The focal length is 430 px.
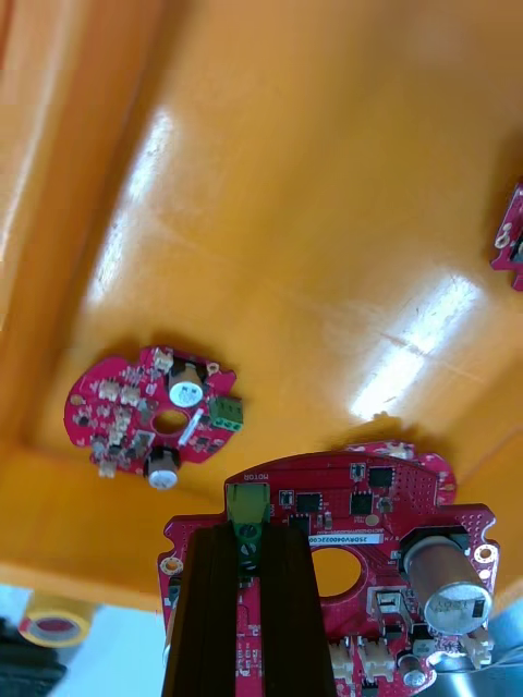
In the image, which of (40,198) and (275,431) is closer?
(40,198)

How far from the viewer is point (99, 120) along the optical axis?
0.13 m

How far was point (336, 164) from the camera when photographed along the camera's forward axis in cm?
17.5

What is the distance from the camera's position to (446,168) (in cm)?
17.7

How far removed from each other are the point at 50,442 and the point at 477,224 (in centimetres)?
24.9

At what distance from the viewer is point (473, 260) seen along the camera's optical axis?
19.9cm

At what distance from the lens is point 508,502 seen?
251 mm

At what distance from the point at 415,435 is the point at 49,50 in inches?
9.79

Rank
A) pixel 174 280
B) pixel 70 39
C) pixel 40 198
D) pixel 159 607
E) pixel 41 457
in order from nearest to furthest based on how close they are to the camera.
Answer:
pixel 70 39 < pixel 40 198 < pixel 174 280 < pixel 159 607 < pixel 41 457

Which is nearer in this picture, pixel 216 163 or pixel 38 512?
pixel 216 163

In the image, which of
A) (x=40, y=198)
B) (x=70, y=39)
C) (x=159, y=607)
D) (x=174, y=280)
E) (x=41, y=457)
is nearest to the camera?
(x=70, y=39)

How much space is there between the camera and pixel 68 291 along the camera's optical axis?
191mm

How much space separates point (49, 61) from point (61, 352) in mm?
142

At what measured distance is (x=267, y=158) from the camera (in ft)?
0.56

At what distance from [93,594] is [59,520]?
41 millimetres

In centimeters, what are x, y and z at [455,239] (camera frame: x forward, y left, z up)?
(19.3, -9.3, 4.5)

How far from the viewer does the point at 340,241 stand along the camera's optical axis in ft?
0.63

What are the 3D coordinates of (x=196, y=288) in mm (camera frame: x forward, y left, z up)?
(199, 25, 23)

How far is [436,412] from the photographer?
247 millimetres

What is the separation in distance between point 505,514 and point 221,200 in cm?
24.0

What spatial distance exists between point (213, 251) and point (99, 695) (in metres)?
0.45

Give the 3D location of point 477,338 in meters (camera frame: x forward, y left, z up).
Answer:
(0.222, -0.118, 0.000)

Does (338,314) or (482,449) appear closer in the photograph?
(338,314)
